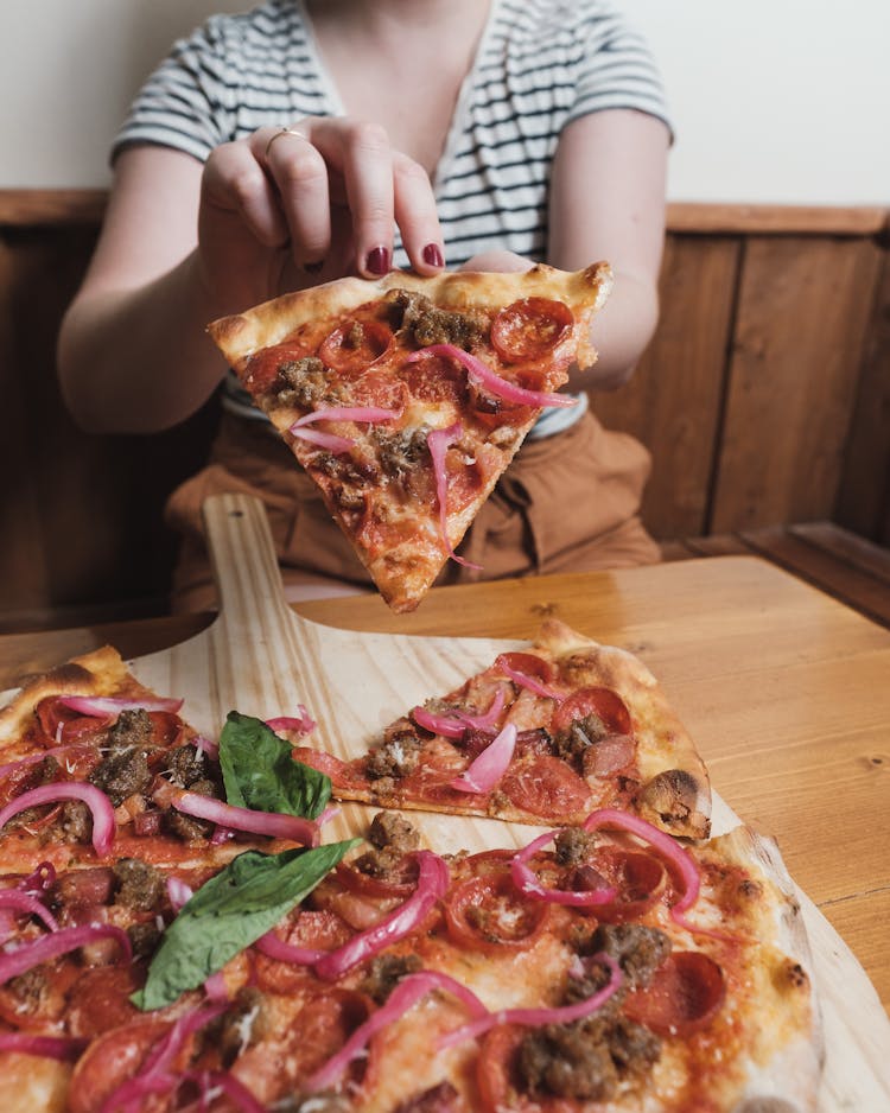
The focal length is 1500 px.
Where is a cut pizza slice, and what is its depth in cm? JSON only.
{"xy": [536, 744], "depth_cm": 55.8}
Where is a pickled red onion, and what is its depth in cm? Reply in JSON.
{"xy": [540, 1012], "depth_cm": 44.2}
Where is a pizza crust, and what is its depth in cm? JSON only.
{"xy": [432, 287], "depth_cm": 58.8}
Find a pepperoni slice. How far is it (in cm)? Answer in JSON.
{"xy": [679, 994], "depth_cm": 45.6}
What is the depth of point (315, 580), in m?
0.74
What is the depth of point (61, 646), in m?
0.63
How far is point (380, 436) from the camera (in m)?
0.56
